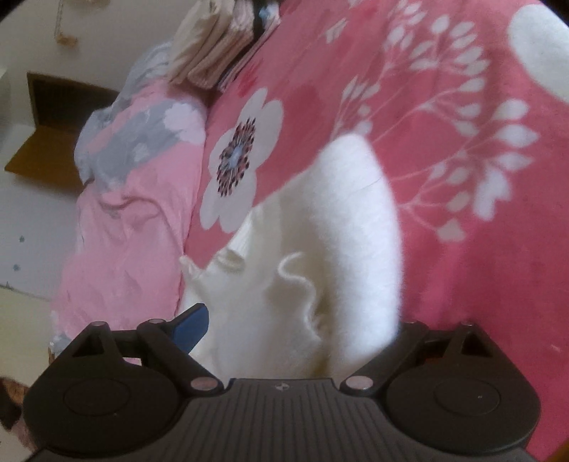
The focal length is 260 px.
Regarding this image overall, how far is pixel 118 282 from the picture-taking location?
1.748 feet

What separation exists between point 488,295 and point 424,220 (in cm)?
5.4

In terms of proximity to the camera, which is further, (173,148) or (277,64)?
(173,148)

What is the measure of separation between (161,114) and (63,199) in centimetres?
185.5

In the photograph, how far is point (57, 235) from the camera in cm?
153.7

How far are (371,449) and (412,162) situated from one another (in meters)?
0.15

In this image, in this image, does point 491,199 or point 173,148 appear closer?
point 491,199

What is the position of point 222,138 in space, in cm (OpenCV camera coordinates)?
(-12.1, -20.7, 49.1)

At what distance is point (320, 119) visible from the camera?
229mm

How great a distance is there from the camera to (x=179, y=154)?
0.54m

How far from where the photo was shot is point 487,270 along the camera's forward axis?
0.09 m

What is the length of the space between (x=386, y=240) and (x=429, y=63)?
0.440ft

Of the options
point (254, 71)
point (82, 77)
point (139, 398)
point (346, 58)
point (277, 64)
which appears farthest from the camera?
point (82, 77)

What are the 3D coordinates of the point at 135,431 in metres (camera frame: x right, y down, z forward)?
(-0.029, 0.036, 0.037)

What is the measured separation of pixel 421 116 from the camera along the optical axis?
0.14 meters

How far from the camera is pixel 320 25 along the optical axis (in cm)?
27.2

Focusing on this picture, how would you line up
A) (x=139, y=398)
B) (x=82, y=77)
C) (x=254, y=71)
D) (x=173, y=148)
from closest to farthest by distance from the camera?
(x=139, y=398) → (x=254, y=71) → (x=173, y=148) → (x=82, y=77)

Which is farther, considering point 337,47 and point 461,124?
point 337,47

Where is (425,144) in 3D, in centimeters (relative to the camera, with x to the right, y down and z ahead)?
(8.2, -5.8, 13.3)

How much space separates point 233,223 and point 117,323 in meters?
0.42

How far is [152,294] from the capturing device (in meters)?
0.49

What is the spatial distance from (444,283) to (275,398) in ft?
0.33

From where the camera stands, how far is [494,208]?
95 millimetres
